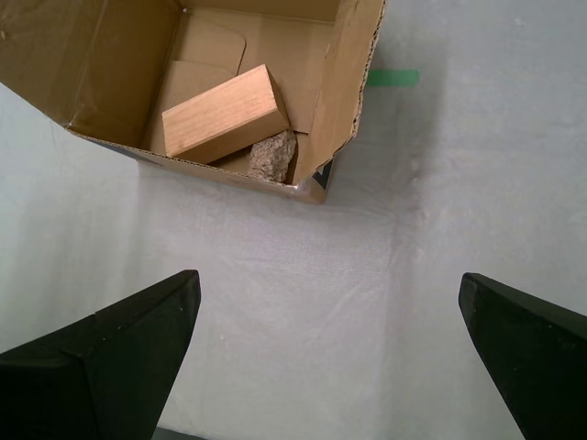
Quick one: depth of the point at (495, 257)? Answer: around 30.7 cm
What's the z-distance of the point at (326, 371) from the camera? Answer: around 32.3 cm
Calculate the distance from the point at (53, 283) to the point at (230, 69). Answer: around 30.4 cm
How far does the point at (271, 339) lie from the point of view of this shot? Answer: around 33.7 cm
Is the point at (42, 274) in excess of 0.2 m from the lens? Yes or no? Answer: yes
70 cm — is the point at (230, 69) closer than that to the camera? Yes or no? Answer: yes
